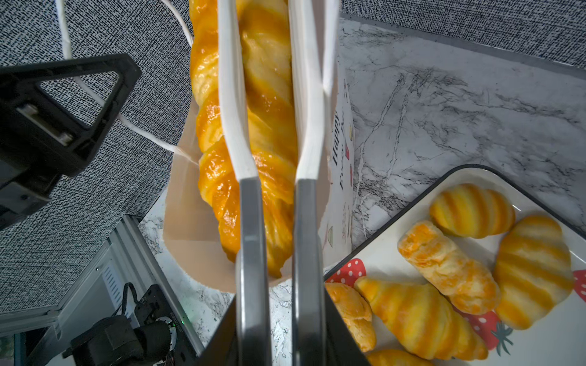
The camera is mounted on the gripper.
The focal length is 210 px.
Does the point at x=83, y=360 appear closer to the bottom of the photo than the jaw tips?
Yes.
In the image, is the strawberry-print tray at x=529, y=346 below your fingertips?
Yes.
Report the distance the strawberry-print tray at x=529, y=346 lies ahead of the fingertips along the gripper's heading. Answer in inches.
Something like 3.0 inches.
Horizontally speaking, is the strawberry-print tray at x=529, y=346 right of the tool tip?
Yes
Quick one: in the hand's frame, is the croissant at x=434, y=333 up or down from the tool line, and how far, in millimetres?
Move 174 millimetres down.
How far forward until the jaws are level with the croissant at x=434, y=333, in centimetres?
Something like 8.0 centimetres.
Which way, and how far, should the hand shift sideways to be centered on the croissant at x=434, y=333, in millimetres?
170 millimetres to the right or so.
